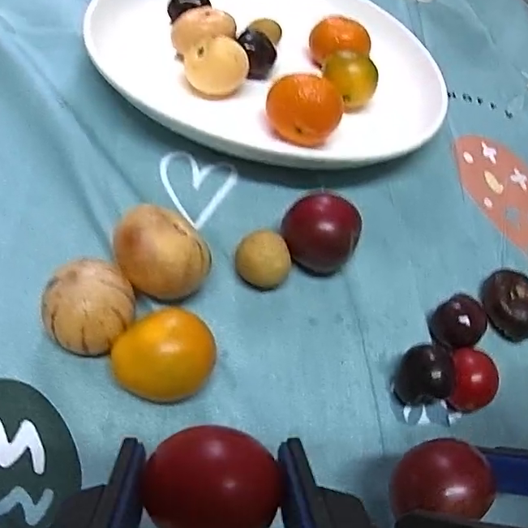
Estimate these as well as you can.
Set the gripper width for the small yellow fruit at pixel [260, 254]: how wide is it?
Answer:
2.6cm
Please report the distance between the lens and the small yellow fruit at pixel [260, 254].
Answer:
23.0cm
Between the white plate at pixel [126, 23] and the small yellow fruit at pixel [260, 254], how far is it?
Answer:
21.2cm
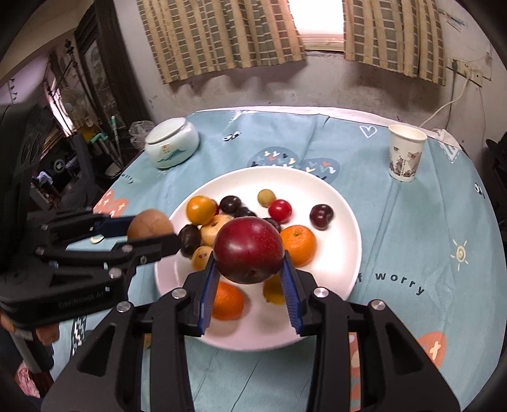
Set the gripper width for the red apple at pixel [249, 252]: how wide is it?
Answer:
3.8cm
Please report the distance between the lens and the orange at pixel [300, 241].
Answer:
19.4cm
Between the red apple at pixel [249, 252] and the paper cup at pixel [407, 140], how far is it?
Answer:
28.7cm
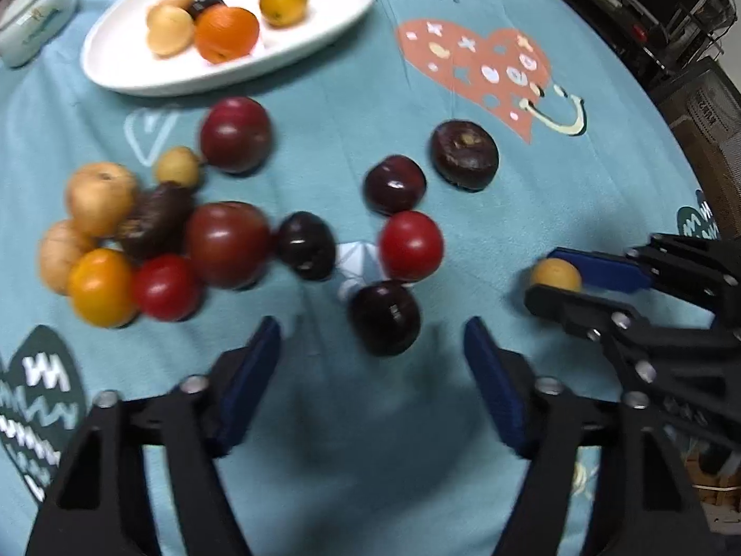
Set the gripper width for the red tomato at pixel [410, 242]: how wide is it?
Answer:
2.9cm
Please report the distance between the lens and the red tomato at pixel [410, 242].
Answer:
13.9cm
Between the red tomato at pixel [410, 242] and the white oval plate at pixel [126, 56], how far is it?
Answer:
26.9cm
